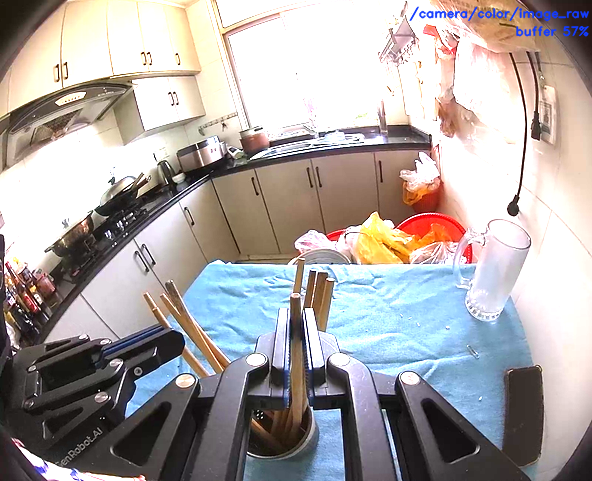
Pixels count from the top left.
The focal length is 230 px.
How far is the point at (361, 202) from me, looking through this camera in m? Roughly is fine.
1.3 m
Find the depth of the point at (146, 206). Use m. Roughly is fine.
1.2 m
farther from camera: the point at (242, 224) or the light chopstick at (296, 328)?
the point at (242, 224)
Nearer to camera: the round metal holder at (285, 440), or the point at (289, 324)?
the point at (289, 324)
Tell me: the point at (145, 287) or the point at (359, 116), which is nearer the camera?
the point at (145, 287)
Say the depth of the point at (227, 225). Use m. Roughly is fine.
1.7 m
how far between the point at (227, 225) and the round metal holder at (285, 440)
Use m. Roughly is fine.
1.6 m
